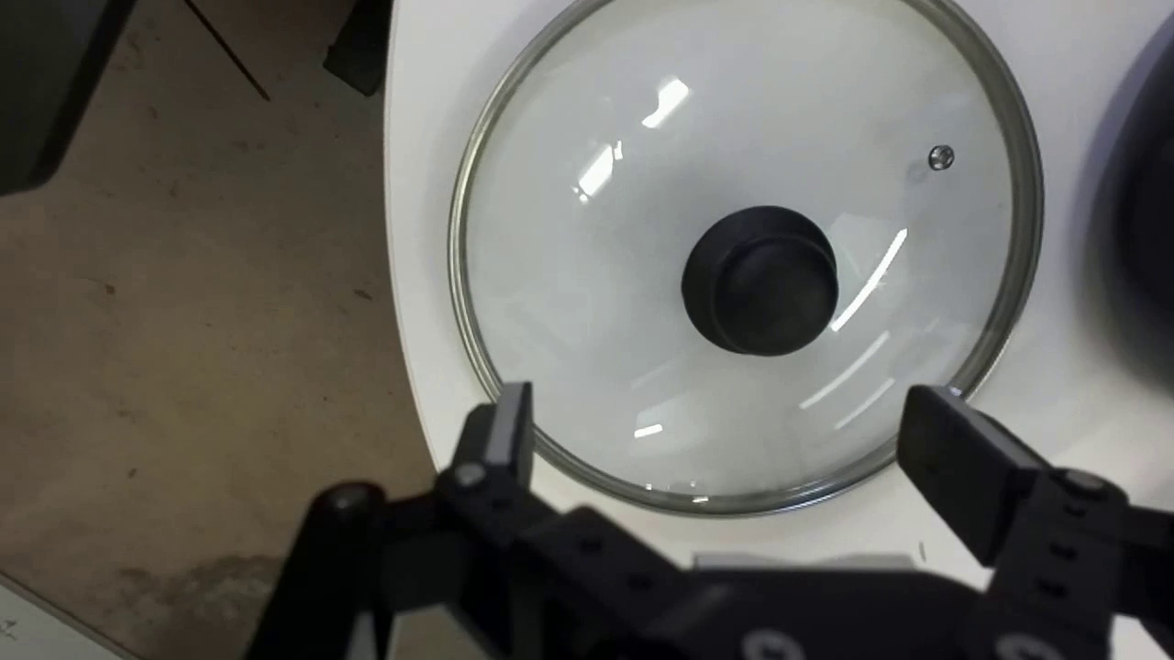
Query: Can you estimate how wide the black knob at column 759, row 287 actually is, in centimeters? A rough figure will do. Return JSON.
Result: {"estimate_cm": 6}
Query: The lid or the black knob at column 759, row 287, farther from camera? Return JSON.
Result: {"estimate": "lid"}
